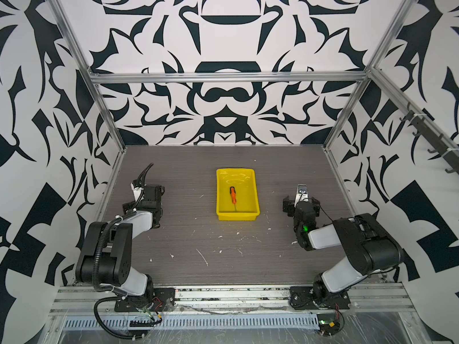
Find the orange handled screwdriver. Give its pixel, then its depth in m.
(232, 189), 1.023 m
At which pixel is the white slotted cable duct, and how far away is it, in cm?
(296, 320), 71.5 cm
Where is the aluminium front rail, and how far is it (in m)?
(384, 299), 0.774 m
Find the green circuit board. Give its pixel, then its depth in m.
(327, 323), 0.719 m
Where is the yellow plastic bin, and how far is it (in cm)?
(243, 180), 108.1 cm
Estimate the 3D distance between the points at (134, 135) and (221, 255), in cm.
80.0
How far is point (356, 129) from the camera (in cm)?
104.2
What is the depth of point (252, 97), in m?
1.056
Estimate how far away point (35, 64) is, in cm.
70.5
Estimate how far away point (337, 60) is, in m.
0.916
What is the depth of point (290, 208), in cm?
87.7
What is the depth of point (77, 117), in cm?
90.8
